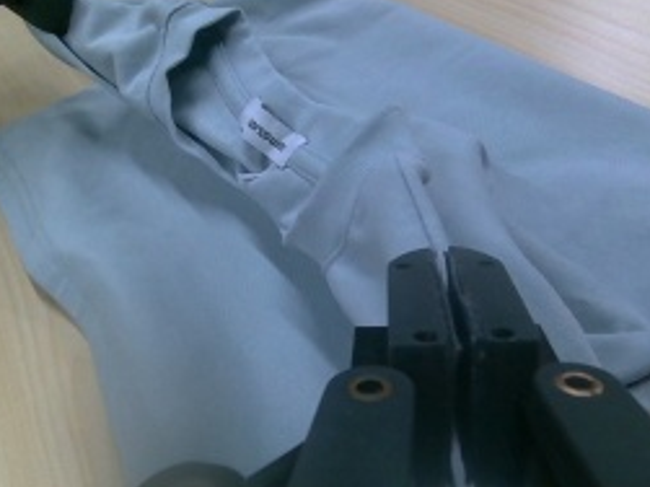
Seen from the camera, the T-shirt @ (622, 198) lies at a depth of 19.4 centimetres.
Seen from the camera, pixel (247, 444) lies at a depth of 17.9 centimetres.
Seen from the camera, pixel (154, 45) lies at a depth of 24.5 centimetres.
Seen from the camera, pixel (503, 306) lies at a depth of 8.3 centimetres.
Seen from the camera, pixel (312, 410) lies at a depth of 18.2 centimetres.
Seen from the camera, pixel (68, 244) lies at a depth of 26.0 centimetres.
